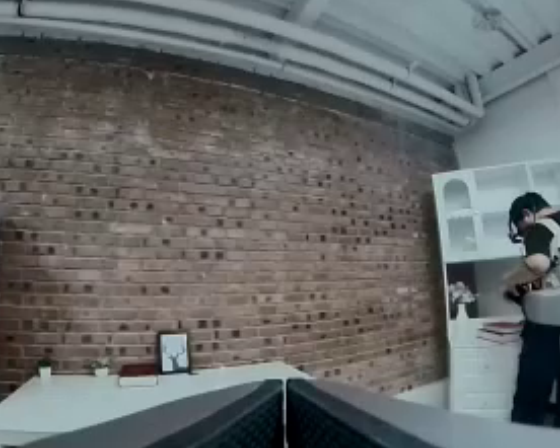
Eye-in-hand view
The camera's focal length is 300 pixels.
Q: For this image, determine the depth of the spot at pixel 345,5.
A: Approximately 176 cm.
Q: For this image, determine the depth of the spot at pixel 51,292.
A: Approximately 120 cm.
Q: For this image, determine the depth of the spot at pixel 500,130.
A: Approximately 247 cm.
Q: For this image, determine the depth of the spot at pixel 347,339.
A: Approximately 183 cm.
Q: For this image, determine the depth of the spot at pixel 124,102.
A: Approximately 152 cm.
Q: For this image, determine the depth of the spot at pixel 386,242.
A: Approximately 213 cm.
